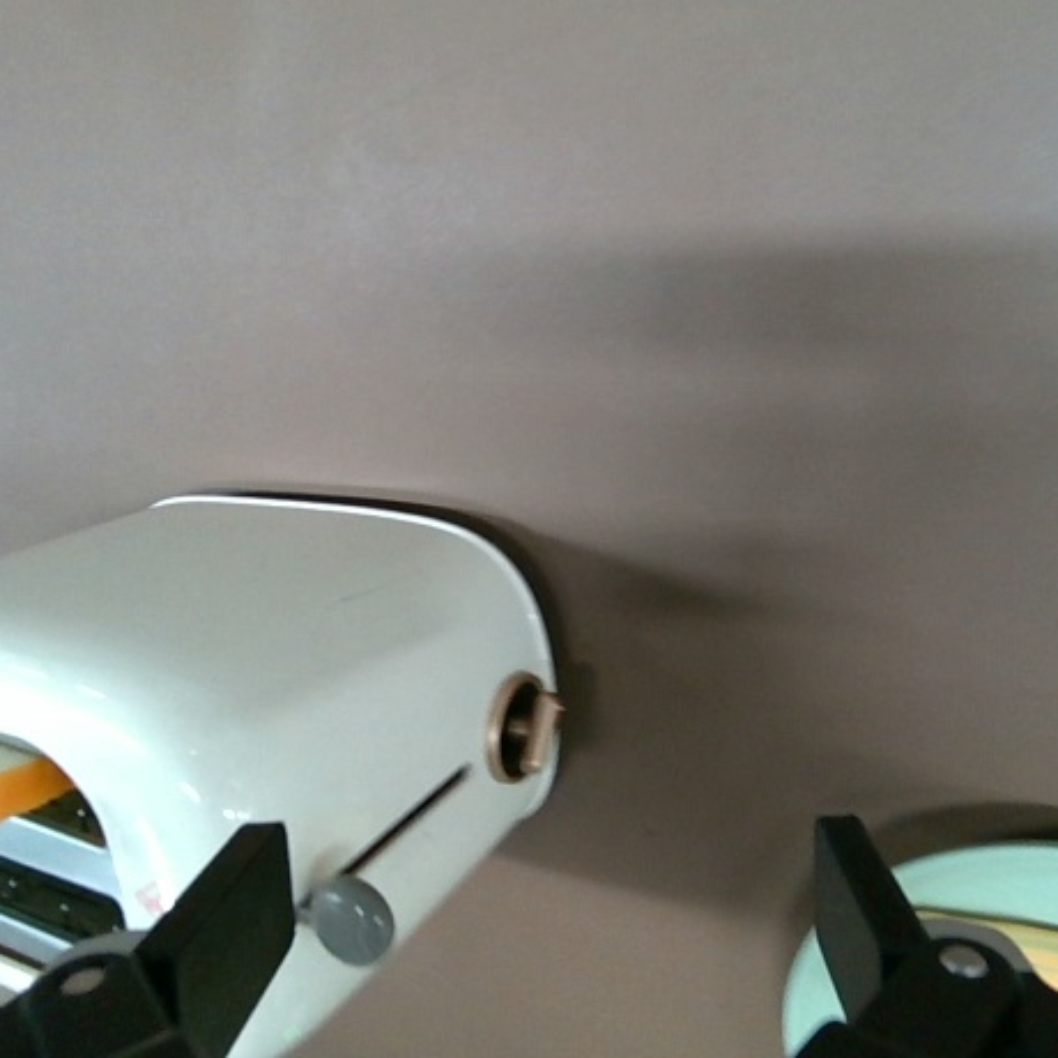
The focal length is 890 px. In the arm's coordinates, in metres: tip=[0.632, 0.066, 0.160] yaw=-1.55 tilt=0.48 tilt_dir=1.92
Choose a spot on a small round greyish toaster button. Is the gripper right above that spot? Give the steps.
Small round greyish toaster button: pixel (350, 918)
Where the gripper would land: (813, 536)
Offset right in the image ≈ -0.075 m
Offset up in the image ≈ -0.066 m
Image right, in the arm's axes = (cos(yaw), sin(yaw)) = (cos(-1.55), sin(-1.55)) = (0.021, -1.000)
Image up, in the arm's axes = (-sin(yaw), cos(yaw)) = (1.000, 0.021)
Move = offset right × image right + offset up × image up = -0.075 × (0.021, -1.000) + (-0.066) × (1.000, 0.021) = (-0.068, 0.074) m
New position = tip + move = (0.632, 0.066) + (-0.068, 0.074) = (0.564, 0.140) m
Length of the move = √((-0.068)² + 0.074²) = 0.100 m
Lined up (within 0.02 m)? 0.100 ≥ 0.02, so no
